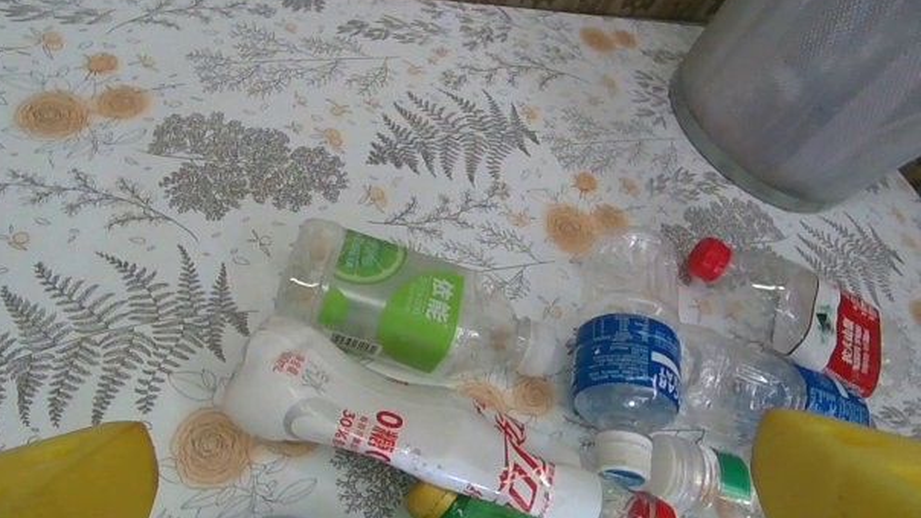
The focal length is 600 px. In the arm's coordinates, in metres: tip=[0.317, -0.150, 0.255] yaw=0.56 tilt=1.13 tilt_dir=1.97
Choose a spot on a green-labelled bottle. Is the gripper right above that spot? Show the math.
Green-labelled bottle: at (403, 303)
Where the gripper would land: below the image
Gap right in the image ≈ 0.036 m
Gap up in the image ≈ 0.131 m
Image right, in the arm's axes = (cos(yaw), sin(yaw)) = (cos(0.56), sin(0.56)) = (0.847, 0.531)
Image up, in the arm's axes = (-sin(yaw), cos(yaw)) = (-0.531, 0.847)
Move = gap right * image right + gap up * image up = 0.036 * (0.847, 0.531) + 0.131 * (-0.531, 0.847) = (-0.039, 0.130) m
New position = tip + move = (0.317, -0.150) + (-0.039, 0.130) = (0.278, -0.020) m
Distance to move = sqrt((-0.039)^2 + 0.130^2) = 0.136 m
Lined up (within 0.02 m)? 0.136 >= 0.02, so no
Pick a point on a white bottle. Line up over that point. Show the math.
White bottle: at (403, 428)
Where the gripper would land: below the image
Gap right in the image ≈ 0.037 m
Gap up in the image ≈ 0.063 m
Image right, in the arm's axes = (cos(yaw), sin(yaw)) = (cos(0.56), sin(0.56)) = (0.847, 0.531)
Image up, in the arm's axes = (-sin(yaw), cos(yaw)) = (-0.531, 0.847)
Move = gap right * image right + gap up * image up = 0.037 * (0.847, 0.531) + 0.063 * (-0.531, 0.847) = (-0.002, 0.073) m
New position = tip + move = (0.317, -0.150) + (-0.002, 0.073) = (0.315, -0.077) m
Distance to move = sqrt((-0.002)^2 + 0.073^2) = 0.073 m
Lined up already (within 0.02 m)? 0.073 >= 0.02, so no
